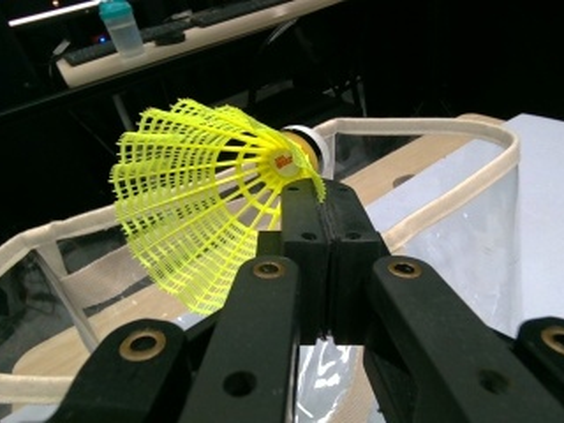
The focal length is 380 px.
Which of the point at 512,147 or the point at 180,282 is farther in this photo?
the point at 512,147

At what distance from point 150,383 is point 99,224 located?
0.567 ft

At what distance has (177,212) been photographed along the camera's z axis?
14.5 cm

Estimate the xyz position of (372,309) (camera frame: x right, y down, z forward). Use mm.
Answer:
(19, 21, 80)

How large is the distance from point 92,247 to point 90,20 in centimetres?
139.6

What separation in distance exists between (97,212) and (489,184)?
203 millimetres

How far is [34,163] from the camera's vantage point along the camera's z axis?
4.510 ft

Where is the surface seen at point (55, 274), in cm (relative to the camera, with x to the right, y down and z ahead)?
(-12.6, 3.5, 21.3)

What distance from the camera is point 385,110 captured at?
1514 millimetres

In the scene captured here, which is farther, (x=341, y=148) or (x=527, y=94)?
(x=527, y=94)

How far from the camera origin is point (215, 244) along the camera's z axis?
15.4cm

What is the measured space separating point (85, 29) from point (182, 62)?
0.601 meters

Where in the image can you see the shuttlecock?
[198, 200]

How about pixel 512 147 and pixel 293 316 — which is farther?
pixel 512 147

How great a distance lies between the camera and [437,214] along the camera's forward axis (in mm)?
184

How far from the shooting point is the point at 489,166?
19.0 cm

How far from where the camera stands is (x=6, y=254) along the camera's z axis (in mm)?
189

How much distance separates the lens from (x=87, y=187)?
1.500 meters
